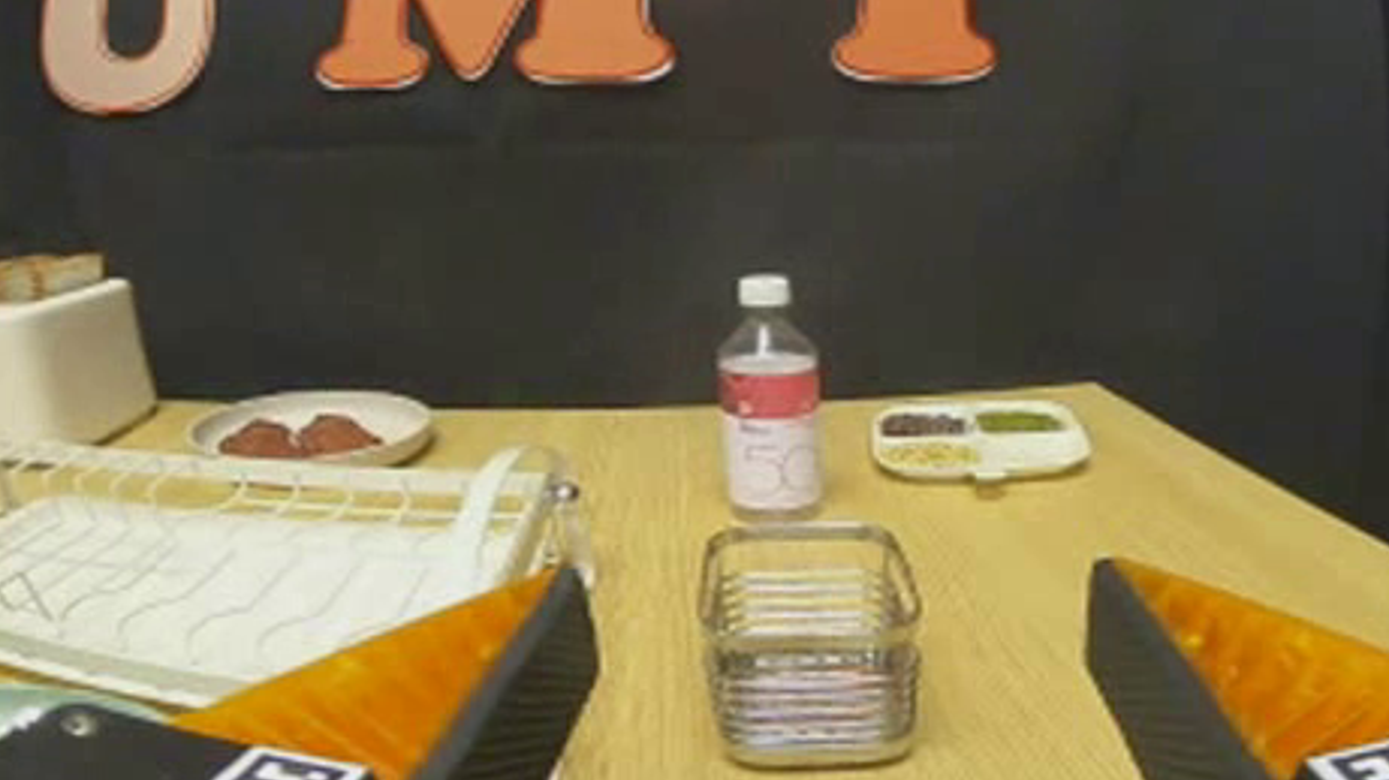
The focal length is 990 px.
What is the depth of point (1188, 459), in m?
0.694
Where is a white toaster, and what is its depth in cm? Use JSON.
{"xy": [40, 353], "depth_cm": 57.2}
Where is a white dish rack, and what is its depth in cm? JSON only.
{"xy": [152, 564], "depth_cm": 44.9}
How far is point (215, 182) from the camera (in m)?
0.860
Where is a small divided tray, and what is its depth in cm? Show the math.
Pixel: (980, 441)
Opposite edges: (869, 441), (1089, 441)
Apparent size = 1089 − 869 = 220 px
Actual size ≈ 16.4 cm
Depth = focal length × actual size ÷ apparent size = 990 × 16.4 ÷ 220 = 73.8 cm
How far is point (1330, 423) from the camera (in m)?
0.940
